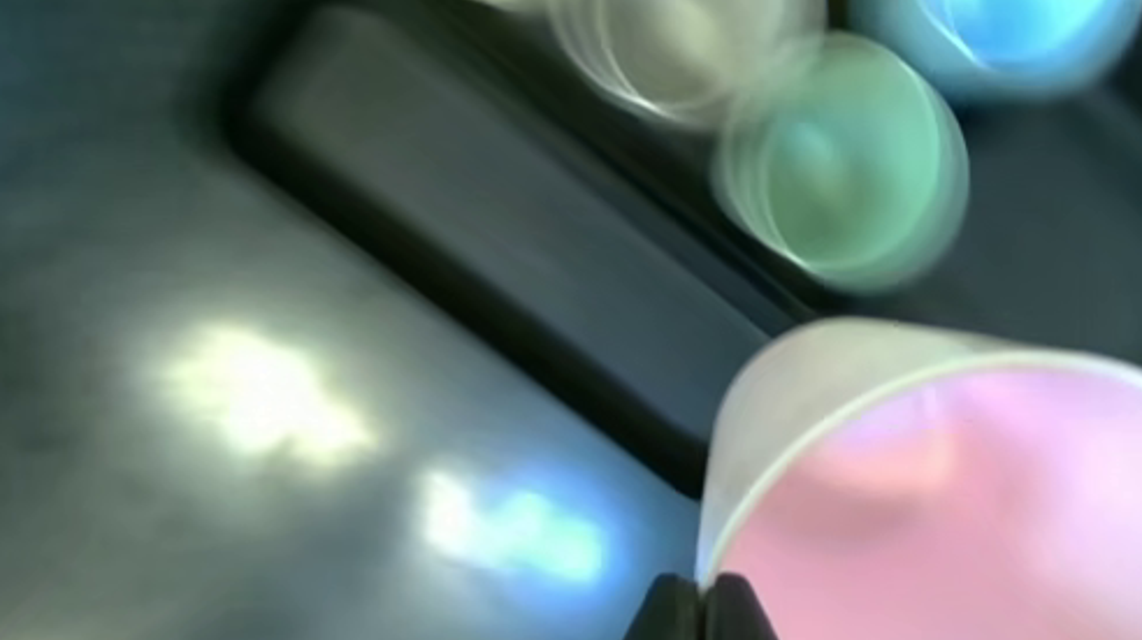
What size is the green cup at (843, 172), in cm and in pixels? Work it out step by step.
Real size: about 9.3 cm
Edges: (785, 255), (916, 72)
Size in the image = sqrt((916 - 785)^2 + (255 - 72)^2) = 225 px
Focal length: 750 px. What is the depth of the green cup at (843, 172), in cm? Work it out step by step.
Depth = focal length * real size / size in the image = 750 * 9.3 / 225 = 31.0 cm
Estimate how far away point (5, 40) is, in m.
0.285
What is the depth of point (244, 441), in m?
0.322
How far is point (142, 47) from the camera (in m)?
0.293
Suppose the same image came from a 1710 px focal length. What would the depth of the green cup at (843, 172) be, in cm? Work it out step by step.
Depth = focal length * real size / size in the image = 1710 * 9.3 / 225 = 70.7 cm
